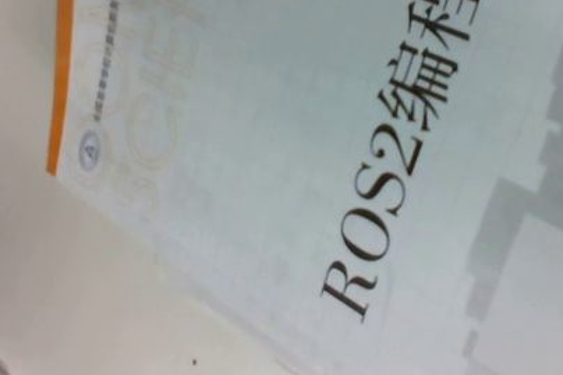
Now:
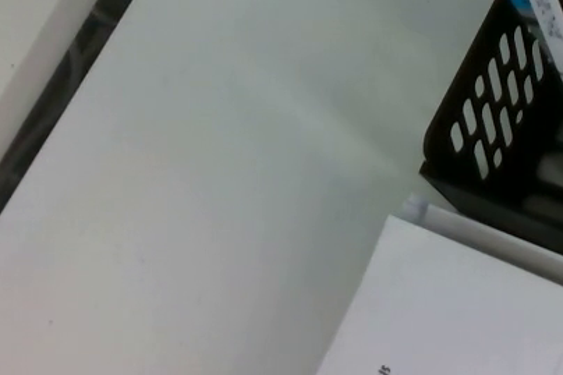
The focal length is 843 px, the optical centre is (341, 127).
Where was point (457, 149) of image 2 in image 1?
out of view
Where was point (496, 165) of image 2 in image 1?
out of view
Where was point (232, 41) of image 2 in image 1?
out of view
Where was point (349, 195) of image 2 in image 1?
out of view
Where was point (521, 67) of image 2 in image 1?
out of view
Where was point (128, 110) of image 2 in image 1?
out of view
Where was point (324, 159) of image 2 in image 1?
out of view
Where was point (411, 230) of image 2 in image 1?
out of view
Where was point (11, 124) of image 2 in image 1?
out of view
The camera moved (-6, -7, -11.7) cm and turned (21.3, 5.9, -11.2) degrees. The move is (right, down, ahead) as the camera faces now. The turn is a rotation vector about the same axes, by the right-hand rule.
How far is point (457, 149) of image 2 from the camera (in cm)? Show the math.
Same point in image 1: out of view, so can't triangulate
Estimated depth ≈ 40.3 cm
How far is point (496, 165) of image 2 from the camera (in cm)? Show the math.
Same point in image 1: out of view, so can't triangulate
Estimated depth ≈ 42.9 cm
